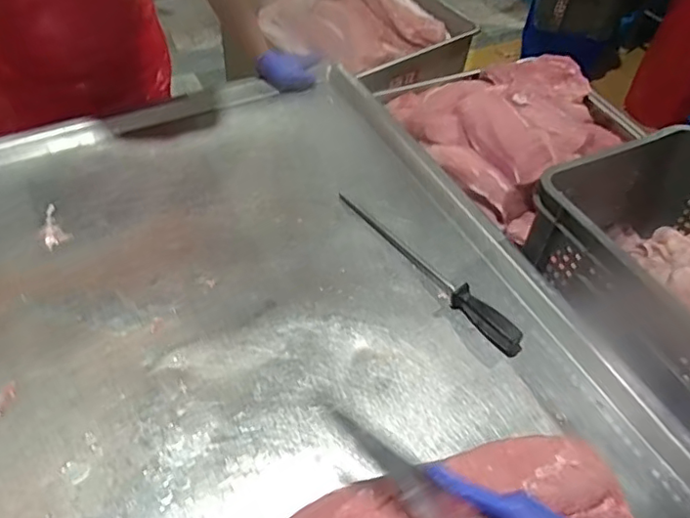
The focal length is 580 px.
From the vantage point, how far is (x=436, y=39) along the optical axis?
1.82m

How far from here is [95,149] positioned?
3.597 ft

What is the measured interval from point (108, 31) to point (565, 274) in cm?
92.1

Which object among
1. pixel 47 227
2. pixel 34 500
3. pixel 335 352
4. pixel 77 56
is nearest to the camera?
pixel 34 500

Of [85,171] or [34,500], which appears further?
[85,171]

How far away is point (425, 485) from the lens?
1.926 feet

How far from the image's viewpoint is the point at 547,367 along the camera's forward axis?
2.748ft

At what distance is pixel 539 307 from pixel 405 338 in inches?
8.57

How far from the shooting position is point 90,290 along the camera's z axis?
35.44 inches

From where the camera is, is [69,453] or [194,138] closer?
[69,453]

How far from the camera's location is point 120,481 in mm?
713

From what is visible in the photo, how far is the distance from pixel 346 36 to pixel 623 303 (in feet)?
4.32

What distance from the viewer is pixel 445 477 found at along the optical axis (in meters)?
0.58

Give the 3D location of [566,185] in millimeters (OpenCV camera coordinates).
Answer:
(428, -143, 1112)

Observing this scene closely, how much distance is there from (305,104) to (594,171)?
1.943 feet

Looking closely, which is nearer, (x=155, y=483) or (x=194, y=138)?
(x=155, y=483)

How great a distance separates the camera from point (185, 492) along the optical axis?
0.70m

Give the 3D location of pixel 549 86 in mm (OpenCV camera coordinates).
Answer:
(559, -471, 1570)

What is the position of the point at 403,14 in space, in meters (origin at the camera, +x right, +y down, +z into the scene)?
(0.192, -0.807, 1.897)

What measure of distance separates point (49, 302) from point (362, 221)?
1.692 feet

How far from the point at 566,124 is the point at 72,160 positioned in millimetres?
1088

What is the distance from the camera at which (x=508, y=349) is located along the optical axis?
0.84 metres

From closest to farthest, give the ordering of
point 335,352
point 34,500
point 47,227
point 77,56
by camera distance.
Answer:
point 34,500
point 335,352
point 47,227
point 77,56
